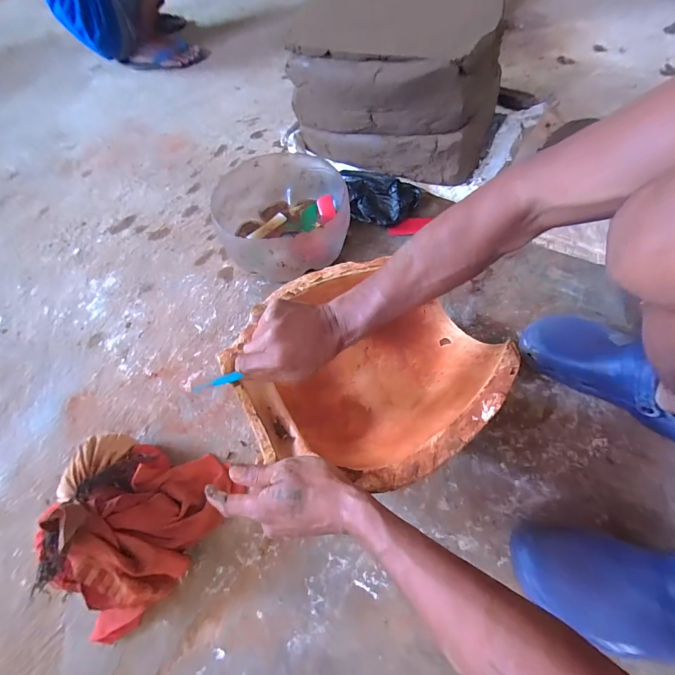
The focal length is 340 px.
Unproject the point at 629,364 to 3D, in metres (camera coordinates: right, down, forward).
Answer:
(0.383, 0.035, 0.448)

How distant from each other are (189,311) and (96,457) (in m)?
0.290

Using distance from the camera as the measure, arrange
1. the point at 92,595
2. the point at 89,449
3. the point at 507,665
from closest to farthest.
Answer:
the point at 507,665 → the point at 92,595 → the point at 89,449

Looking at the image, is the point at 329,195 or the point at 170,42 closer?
the point at 329,195

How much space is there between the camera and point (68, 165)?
896 millimetres

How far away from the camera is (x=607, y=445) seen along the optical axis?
486 millimetres

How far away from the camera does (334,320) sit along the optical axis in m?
0.400

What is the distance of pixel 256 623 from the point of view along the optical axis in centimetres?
42.5

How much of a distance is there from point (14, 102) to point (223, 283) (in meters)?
0.961

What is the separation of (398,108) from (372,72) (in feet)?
0.245

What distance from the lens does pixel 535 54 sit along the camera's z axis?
1043 millimetres

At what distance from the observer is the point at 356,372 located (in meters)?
0.559

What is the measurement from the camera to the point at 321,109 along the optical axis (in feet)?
2.421

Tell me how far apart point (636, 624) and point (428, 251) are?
1.458 feet

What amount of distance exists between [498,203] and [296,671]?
559 mm

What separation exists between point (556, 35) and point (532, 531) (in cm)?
145.0

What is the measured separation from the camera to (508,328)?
0.588 meters

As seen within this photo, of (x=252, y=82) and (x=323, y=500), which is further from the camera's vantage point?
(x=252, y=82)

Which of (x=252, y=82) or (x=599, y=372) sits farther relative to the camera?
(x=252, y=82)

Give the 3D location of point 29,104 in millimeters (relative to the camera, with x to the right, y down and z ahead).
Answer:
(-902, -682, 998)

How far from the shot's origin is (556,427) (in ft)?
1.659

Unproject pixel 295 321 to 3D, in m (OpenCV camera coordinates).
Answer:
(-0.047, -0.018, 0.380)

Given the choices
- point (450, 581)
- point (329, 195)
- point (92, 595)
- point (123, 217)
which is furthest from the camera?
point (123, 217)
